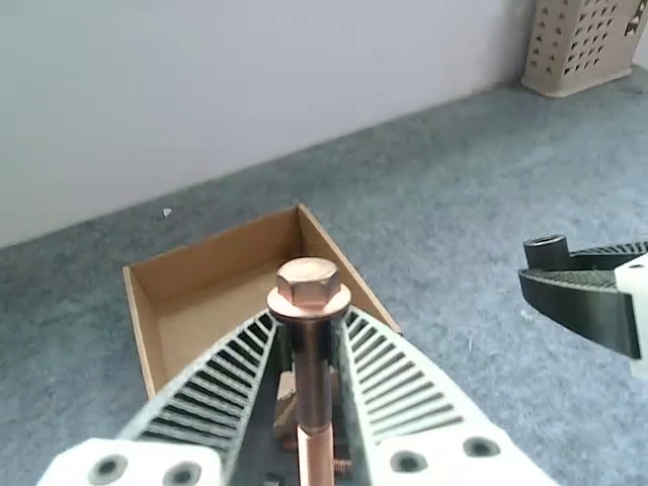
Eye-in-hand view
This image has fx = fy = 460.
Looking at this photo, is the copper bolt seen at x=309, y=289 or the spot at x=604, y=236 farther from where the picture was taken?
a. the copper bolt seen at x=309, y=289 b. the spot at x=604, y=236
b
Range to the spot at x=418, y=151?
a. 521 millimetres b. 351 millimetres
a
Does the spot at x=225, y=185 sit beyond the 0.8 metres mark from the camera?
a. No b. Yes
a
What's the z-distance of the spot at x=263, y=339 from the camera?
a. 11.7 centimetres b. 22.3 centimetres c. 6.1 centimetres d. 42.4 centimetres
a
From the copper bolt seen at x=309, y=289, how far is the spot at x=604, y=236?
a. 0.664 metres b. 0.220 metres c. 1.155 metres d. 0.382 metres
d
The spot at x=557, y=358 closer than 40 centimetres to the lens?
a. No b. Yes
b
